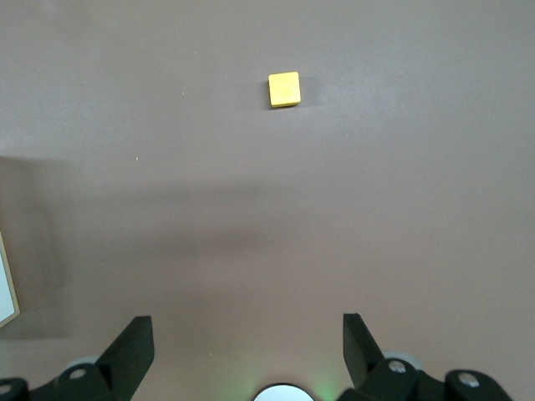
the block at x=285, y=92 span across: 1.9 inches
